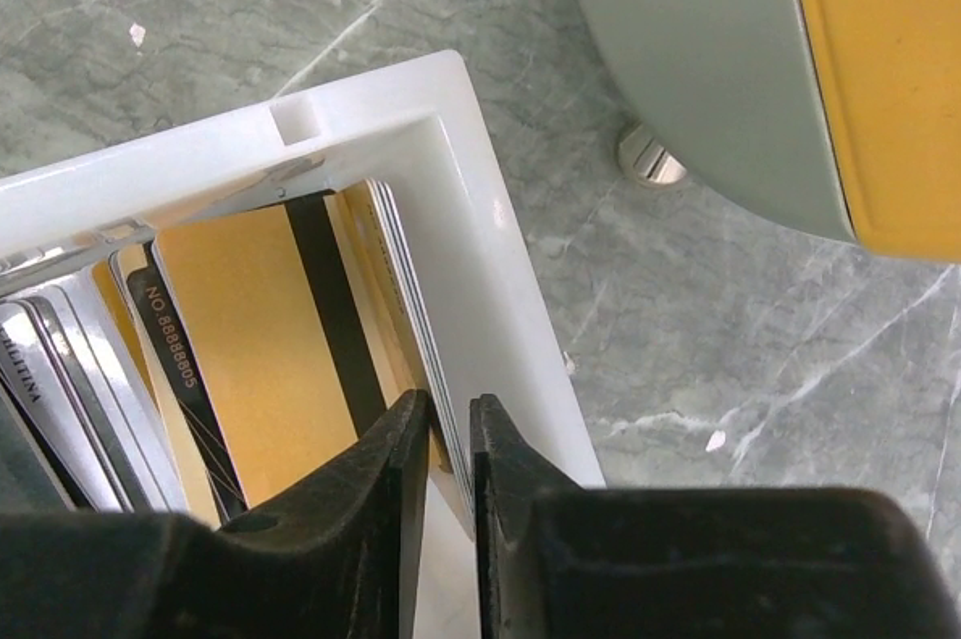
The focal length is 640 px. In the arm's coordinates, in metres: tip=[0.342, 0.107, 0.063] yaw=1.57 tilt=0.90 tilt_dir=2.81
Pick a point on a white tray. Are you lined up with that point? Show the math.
White tray: at (404, 126)
Spot straight below the gripper: (450, 394)
Offset right in the image ≈ -0.020 m
Offset up in the image ≈ 0.056 m
Image right, in the arm's axes = (cos(yaw), sin(yaw)) = (cos(1.57), sin(1.57)) = (0.001, 1.000)
Image up, in the arm's axes = (-sin(yaw), cos(yaw)) = (-1.000, 0.001)
Move = offset right × image right + offset up × image up = -0.020 × (0.001, 1.000) + 0.056 × (-1.000, 0.001) = (-0.056, -0.020) m
Target = tip + move = (0.342, 0.107) + (-0.056, -0.020) = (0.286, 0.087) m
Length of the move = √((-0.056)² + (-0.020)²) = 0.059 m
Lined up (within 0.02 m)? 0.059 ≥ 0.02, so no
